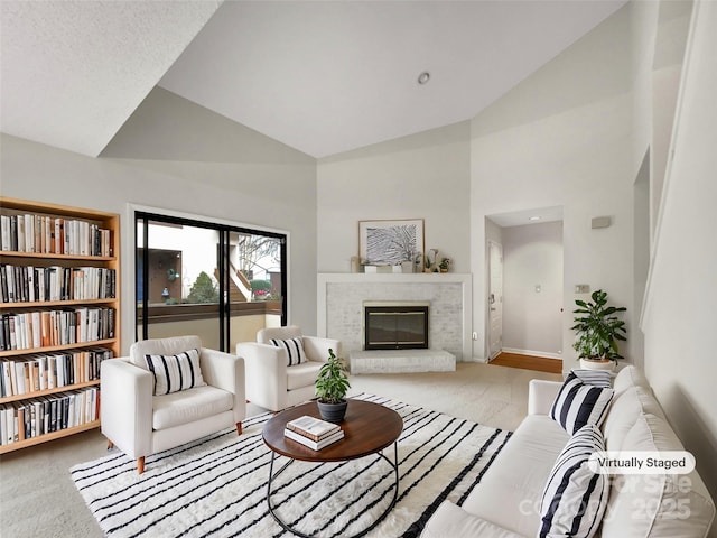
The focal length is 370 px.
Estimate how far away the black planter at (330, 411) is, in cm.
230.1
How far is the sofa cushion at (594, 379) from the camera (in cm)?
230.4
